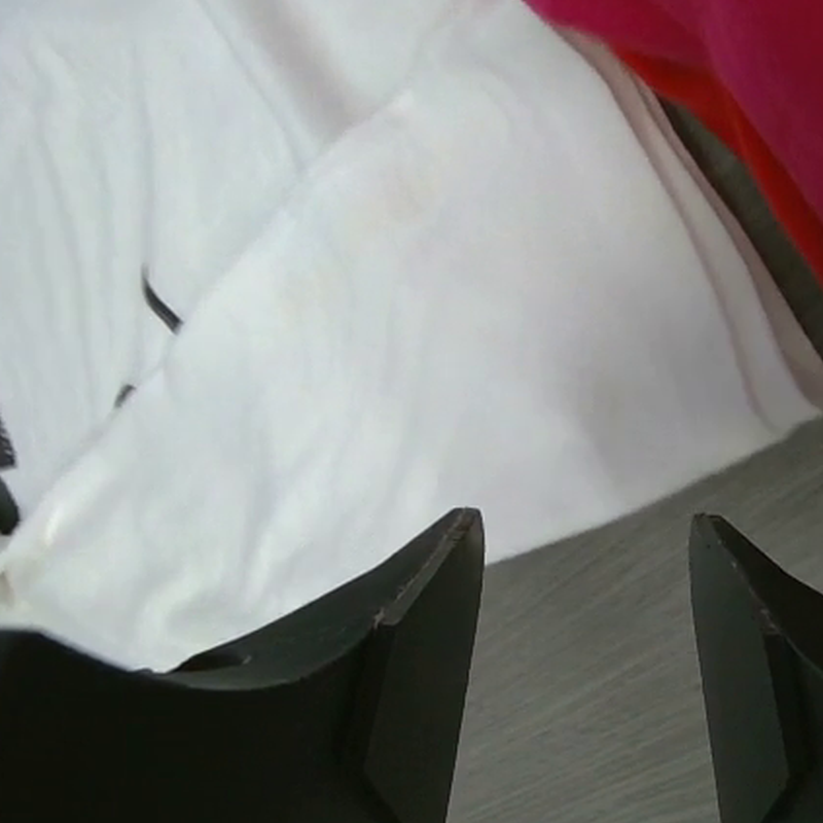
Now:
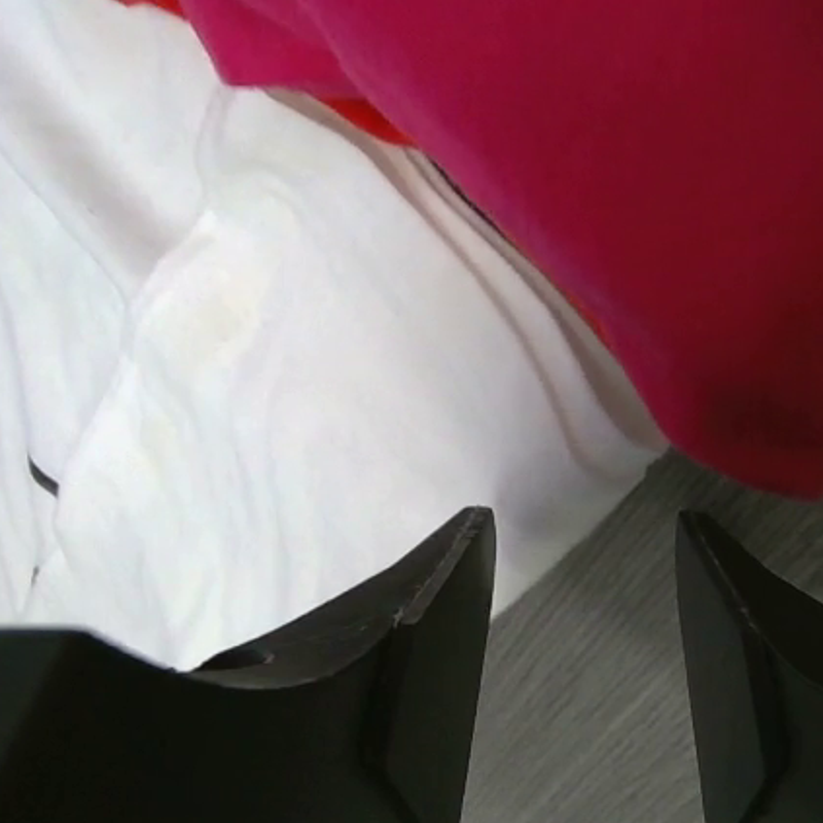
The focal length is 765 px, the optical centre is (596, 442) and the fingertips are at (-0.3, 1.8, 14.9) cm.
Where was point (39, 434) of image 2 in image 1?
[163, 262]
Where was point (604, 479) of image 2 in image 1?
[763, 424]
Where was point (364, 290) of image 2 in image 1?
[562, 205]
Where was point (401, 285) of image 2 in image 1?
[602, 210]
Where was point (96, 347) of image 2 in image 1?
[241, 189]
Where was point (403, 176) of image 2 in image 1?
[632, 110]
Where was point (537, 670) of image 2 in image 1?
[639, 566]
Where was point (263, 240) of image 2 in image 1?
[463, 133]
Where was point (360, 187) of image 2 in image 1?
[590, 113]
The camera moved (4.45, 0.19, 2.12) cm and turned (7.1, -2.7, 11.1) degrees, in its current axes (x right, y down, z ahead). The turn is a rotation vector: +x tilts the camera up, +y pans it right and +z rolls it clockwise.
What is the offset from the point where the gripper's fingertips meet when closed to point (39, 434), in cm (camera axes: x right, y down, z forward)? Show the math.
Match in image 1: (163, 262)
Lens distortion: small
With the camera's turn undone = (163, 262) rotated by (-7.1, 2.7, -11.1) degrees = (199, 442)
Parallax in x = 199 − 39 = 160 px
Pixels from centre = 199 − 596 = -397 px
Depth = (focal length × move right − pixels from centre × move ahead) ÷ parallax = (765 × 4.45 − (-397) × 2.12) ÷ 160 = (3404.25 − (-841.64)) ÷ 160 = 4245.89 ÷ 160 = 26.5 cm
Right of the camera ≈ -19.6 cm
Down from the camera ≈ -0.3 cm
From the fingertips = (right, down, depth) − fingertips = (-19.6, -0.3, 26.5) − (-0.3, 1.8, 14.9) = (-19.3, -2.1, 11.6) cm
If I closed now, would that point be between the fingertips? no
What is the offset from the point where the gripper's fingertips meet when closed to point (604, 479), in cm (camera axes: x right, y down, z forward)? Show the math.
Match in image 1: (763, 424)
Lens distortion: small
With the camera's turn undone = (763, 424) rotated by (-7.1, 2.7, -11.1) degrees = (804, 483)
Parallax in x = 804 − 604 = 200 px
Pixels from centre = 804 − 596 = 208 px
Depth = (focal length × move right − pixels from centre × move ahead) ÷ parallax = (765 × 4.45 − 208 × 2.12) ÷ 200 = (3404.25 − 440.96) ÷ 200 = 2963.29 ÷ 200 = 14.8 cm
Right of the camera = (x − centre x) × depth ÷ focal length = (604 − 596) × 14.8 ÷ 765 = 0.2 cm
Down from the camera = (y − centre y) × depth ÷ focal length = (479 − 442) × 14.8 ÷ 765 = 0.7 cm
From the fingertips = (right, down, depth) − fingertips = (0.2, 0.7, 14.8) − (-0.3, 1.8, 14.9) = (0.5, -1.1, -0.1) cm
If I closed now, would that point be between the fingertips? maybe
